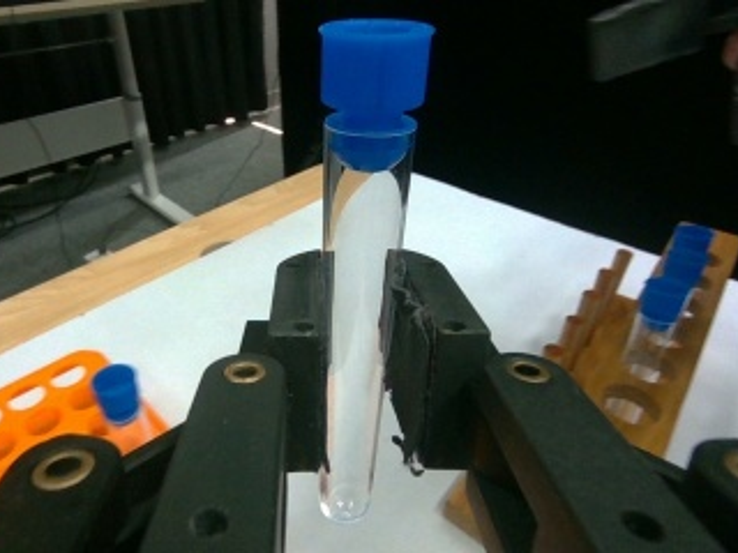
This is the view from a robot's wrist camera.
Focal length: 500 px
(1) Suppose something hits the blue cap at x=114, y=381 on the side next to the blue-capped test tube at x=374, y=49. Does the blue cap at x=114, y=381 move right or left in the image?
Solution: left
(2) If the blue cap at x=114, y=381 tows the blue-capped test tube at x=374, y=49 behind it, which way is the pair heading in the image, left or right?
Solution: left
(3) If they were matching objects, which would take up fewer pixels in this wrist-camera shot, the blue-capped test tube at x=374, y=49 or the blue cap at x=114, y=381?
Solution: the blue cap
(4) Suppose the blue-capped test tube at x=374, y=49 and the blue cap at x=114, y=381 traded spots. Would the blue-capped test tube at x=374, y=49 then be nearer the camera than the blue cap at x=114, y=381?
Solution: no
